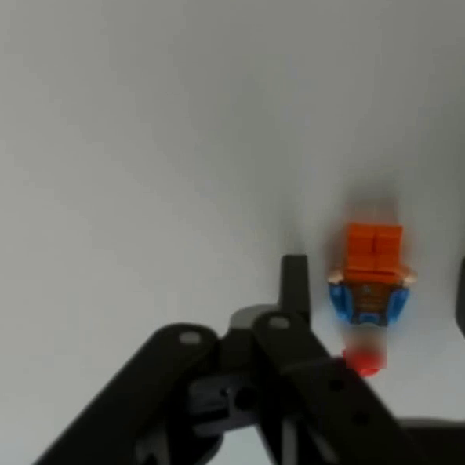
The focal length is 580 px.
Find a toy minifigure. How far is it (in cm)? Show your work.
Position in the image: (372, 281)
Opposite edges: (328, 282), (402, 308)
Size in the image = sqrt((402 - 328)^2 + (308 - 282)^2) = 78 px
True size ≈ 2.2 cm
Depth = focal length * true size / size in the image = 580 * 2.2 / 78 = 16.4 cm
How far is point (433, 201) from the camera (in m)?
0.170
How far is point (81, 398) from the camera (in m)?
0.175
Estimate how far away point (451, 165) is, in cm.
16.9
